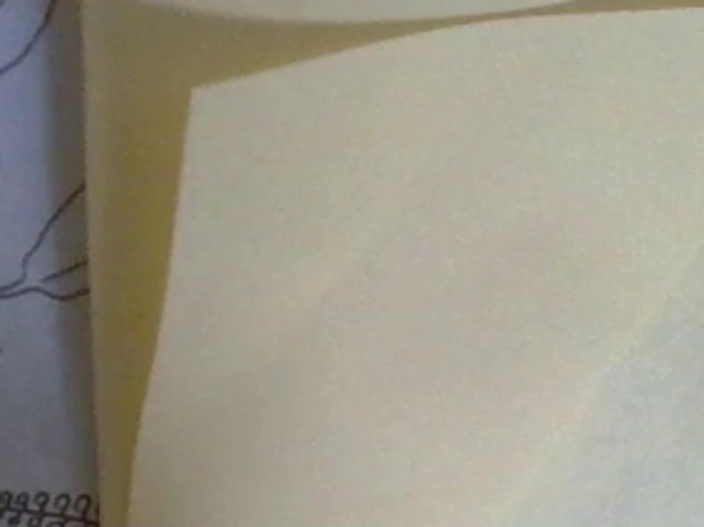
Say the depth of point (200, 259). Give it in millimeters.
That's 74 millimeters.
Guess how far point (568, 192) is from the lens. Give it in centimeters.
Depth: 10.0 centimeters.
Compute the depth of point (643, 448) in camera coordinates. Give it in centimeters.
The camera is 12.2 centimeters from point (643, 448).
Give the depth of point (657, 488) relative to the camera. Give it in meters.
I'd say 0.127 meters.
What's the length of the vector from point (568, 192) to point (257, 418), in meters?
0.039 meters or so.
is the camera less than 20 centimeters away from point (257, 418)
Yes.
